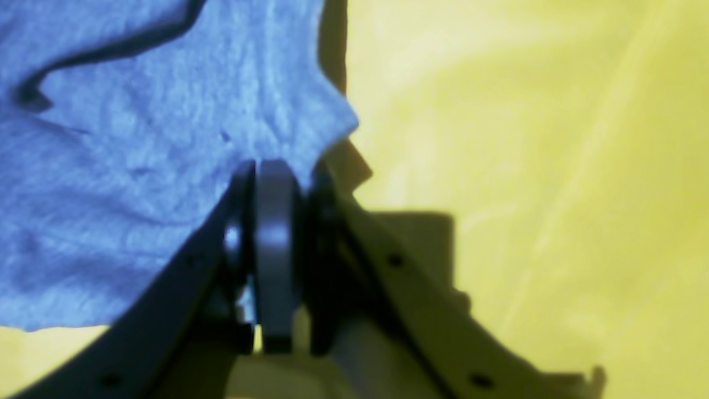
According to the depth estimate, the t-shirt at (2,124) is 14.0 centimeters from the camera.
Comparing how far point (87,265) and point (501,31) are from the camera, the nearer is point (87,265).
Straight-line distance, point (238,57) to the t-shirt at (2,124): 8.3 centimeters.
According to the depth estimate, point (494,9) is 17.2 centimeters from the camera.
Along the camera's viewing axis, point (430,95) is 17.2 centimeters out.
